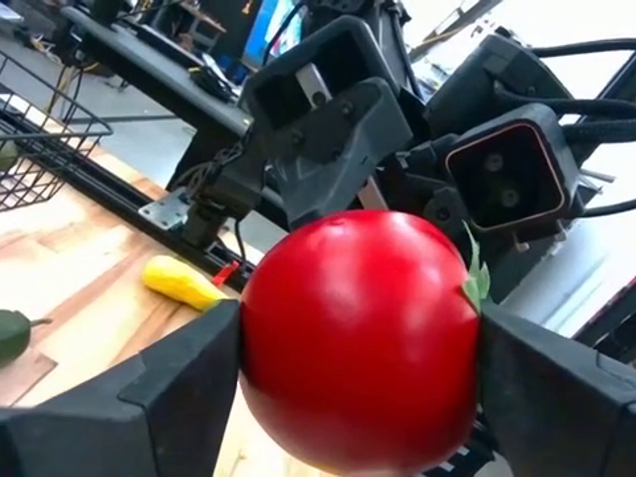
the spot at (x=294, y=327) depth from viewpoint:
9 cm
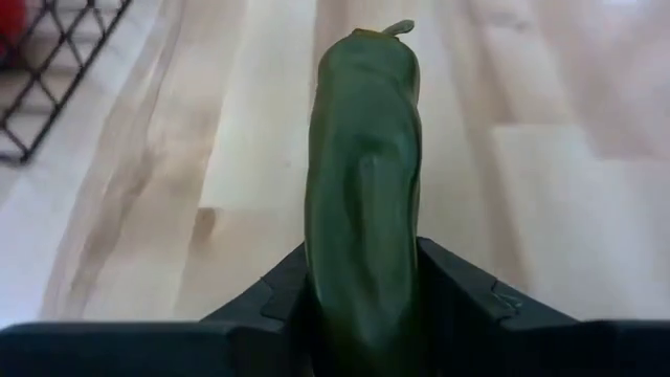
the spot at (x=98, y=227) depth from viewpoint:
14 cm
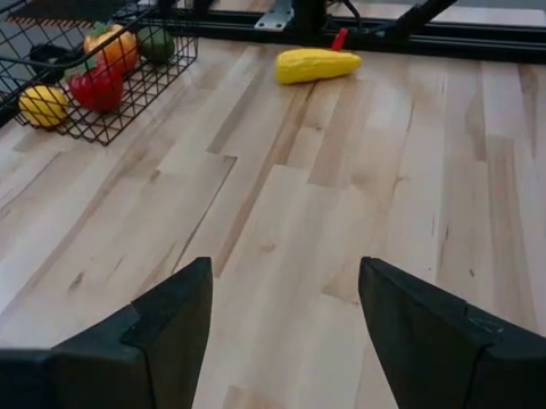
the spot at (x=214, y=120) depth from viewpoint:
48 cm
